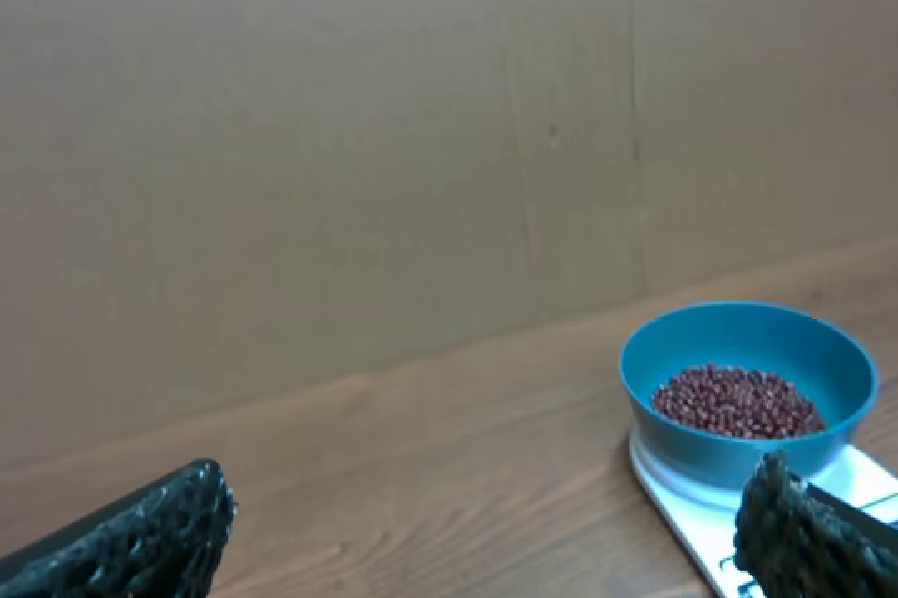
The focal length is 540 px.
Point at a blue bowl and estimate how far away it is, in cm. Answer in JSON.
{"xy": [749, 334], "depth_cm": 45.2}
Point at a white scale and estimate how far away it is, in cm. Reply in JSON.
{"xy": [697, 505], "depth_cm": 37.5}
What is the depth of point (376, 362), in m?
0.663
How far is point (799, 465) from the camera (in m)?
0.333
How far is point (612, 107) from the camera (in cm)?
60.4
